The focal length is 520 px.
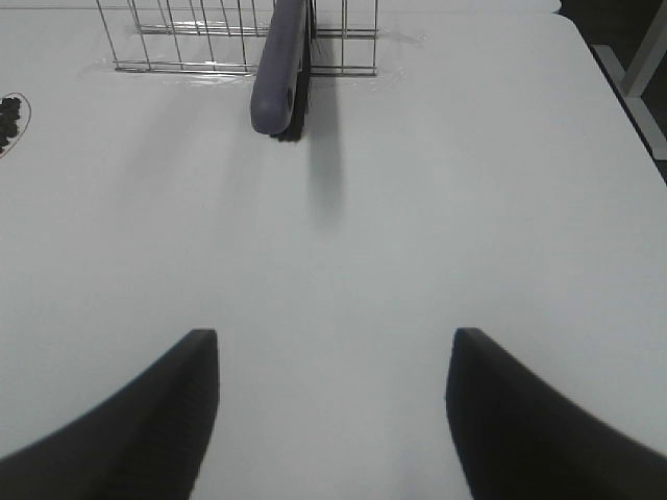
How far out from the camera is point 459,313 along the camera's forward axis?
0.41 m

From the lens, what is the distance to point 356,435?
1.146ft

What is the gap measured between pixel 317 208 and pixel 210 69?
24.5 cm

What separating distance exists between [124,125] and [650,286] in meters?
0.51

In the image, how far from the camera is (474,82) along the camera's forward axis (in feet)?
1.94

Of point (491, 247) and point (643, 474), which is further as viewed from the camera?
point (491, 247)

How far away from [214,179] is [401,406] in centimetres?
26.6

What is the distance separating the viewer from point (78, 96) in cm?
56.0

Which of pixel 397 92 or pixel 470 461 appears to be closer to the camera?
pixel 470 461

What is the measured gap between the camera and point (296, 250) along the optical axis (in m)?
0.44

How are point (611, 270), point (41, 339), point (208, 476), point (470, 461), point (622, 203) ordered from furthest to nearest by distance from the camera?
point (622, 203) > point (611, 270) > point (41, 339) > point (208, 476) > point (470, 461)

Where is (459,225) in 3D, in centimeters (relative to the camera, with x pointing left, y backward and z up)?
(-11.1, -46.1, 0.5)

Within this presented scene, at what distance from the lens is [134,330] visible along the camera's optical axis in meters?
0.39

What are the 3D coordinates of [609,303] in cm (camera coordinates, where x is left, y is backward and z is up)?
(-21.7, -41.5, -5.7)

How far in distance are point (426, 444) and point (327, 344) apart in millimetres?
96

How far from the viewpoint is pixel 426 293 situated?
16.41 inches

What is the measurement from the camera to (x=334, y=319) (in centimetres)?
40.1
